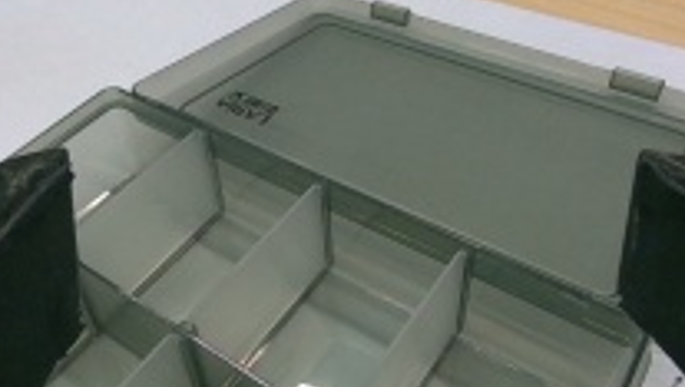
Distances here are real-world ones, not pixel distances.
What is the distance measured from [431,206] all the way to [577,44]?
0.423ft

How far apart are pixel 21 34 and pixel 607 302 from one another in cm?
31.7

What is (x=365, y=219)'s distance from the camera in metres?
0.221

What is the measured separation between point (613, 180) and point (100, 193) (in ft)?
0.639

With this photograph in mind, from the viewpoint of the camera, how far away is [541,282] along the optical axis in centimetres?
19.6

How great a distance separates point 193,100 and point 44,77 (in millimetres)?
97

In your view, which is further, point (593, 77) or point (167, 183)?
point (593, 77)

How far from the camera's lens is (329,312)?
237mm

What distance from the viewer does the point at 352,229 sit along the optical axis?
0.233 metres

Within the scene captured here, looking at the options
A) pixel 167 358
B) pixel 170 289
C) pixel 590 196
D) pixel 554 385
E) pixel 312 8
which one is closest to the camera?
pixel 167 358

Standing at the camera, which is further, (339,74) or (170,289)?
(339,74)

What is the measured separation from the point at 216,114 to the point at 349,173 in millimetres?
58

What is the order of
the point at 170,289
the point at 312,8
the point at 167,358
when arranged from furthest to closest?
1. the point at 312,8
2. the point at 170,289
3. the point at 167,358

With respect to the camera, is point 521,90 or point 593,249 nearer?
point 593,249

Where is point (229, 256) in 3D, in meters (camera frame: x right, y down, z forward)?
(-0.040, 0.022, 0.256)

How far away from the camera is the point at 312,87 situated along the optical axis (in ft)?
1.040

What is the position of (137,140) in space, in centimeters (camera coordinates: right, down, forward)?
(-7.9, -2.0, 27.0)

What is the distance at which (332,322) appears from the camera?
236 mm

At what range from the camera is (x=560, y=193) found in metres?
0.273

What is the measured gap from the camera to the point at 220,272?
9.87 inches

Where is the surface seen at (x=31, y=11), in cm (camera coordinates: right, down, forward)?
(-17.4, -10.1, 38.2)

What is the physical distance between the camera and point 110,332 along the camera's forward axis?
0.224 meters

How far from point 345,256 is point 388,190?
43 mm
